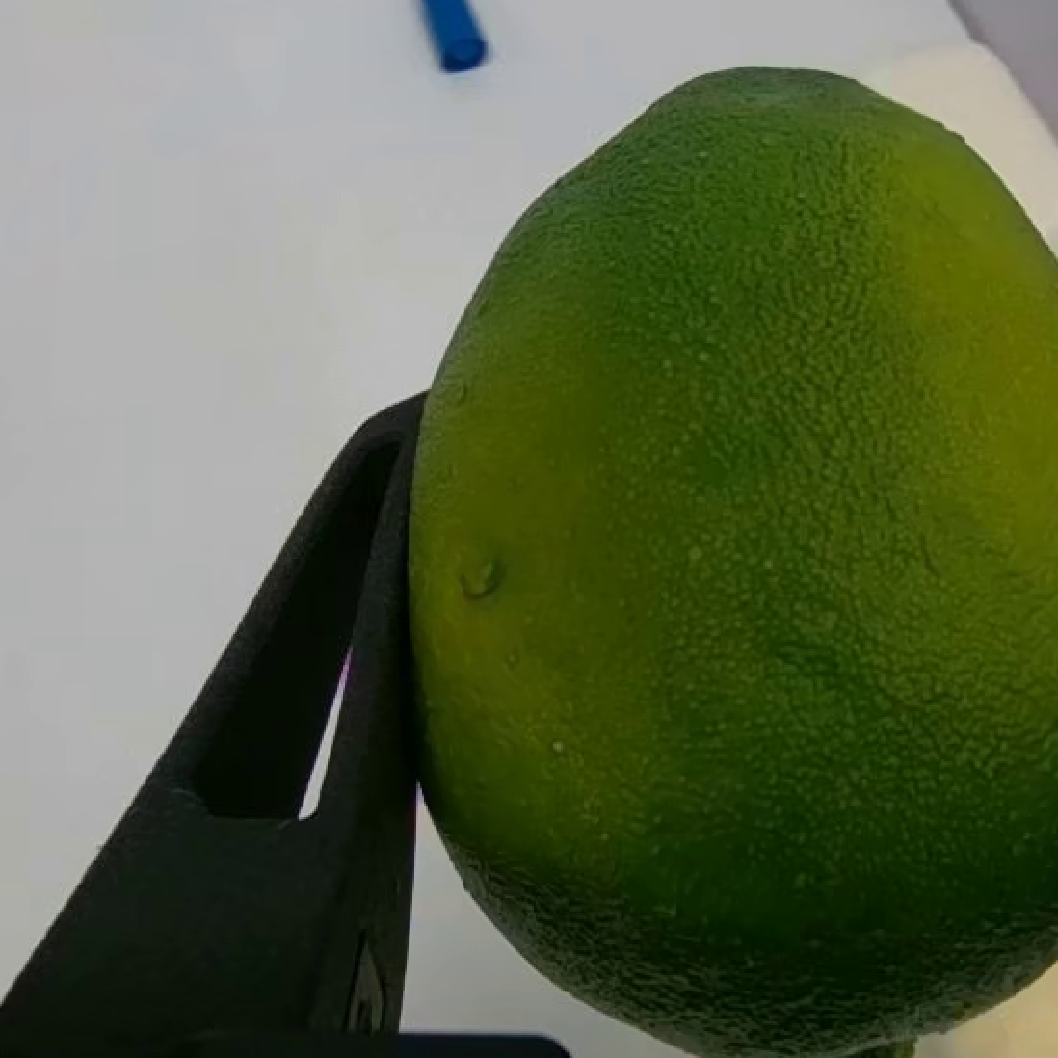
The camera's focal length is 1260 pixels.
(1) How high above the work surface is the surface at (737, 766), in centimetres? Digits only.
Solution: 25.7
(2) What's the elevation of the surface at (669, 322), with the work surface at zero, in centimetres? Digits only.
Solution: 26.4
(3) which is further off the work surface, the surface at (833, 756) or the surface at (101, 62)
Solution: surface at (833, 756)
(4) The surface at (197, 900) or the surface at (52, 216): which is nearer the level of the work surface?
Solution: surface at (52, 216)
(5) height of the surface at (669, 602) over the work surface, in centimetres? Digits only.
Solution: 25.9
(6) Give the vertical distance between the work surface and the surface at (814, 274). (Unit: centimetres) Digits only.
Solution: 26.7
